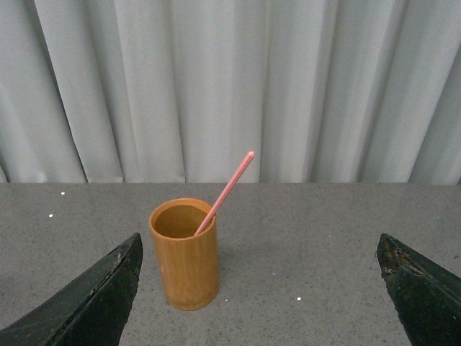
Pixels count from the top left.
forward end effector travel left to the holder at (185, 252): 16.3 cm.
Image vertical correction to aim the jaws at the holder at (185, 252): Down.
lateral move to align with the holder at (185, 252): Left: 6.0 cm.
the chopstick at (227, 192) lateral side relative to the gripper: Left.
the chopstick at (227, 192) offset from the gripper tips along pointing direction: 20.3 cm.
